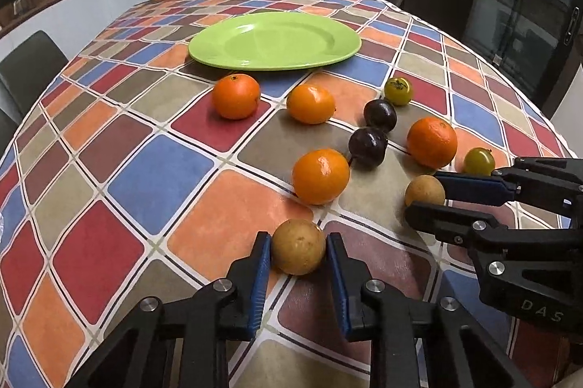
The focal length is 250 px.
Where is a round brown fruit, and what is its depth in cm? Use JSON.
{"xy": [297, 249], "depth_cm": 10.5}
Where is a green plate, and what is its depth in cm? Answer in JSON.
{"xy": [268, 39], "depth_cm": 29.6}
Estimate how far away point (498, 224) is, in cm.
8.8
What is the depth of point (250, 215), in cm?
14.3
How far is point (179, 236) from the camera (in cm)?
13.1
